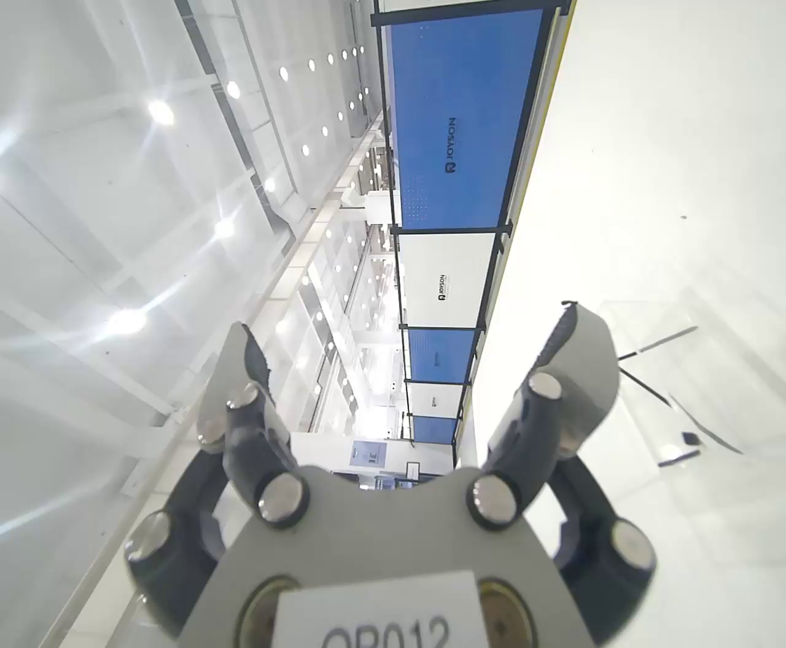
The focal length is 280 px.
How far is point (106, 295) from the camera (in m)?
2.602
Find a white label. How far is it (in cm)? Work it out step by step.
Position in the image: (435, 610)
Endpoints: (277, 609), (480, 609)
Span in pixels = 480 - 277 = 203 px
Physical span ~ 3.2 cm
Distance = focal length * physical span / span in pixels = 280 * 3.2 / 203 = 4.4 cm
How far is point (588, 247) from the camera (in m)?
0.264
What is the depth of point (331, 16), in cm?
531.0
